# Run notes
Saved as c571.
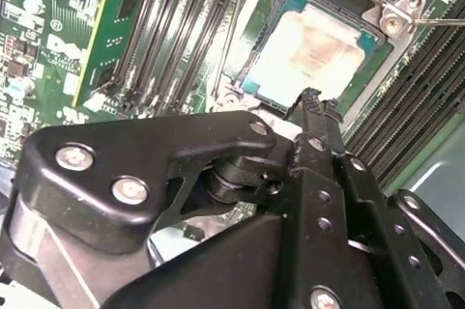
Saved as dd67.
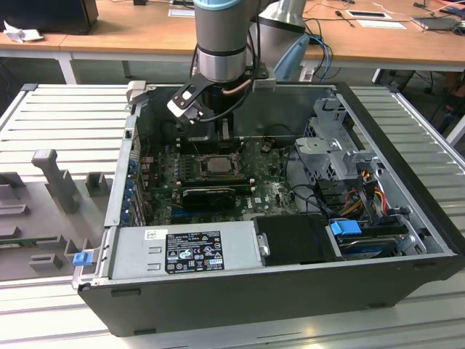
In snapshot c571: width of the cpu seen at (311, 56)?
about 4.3 cm
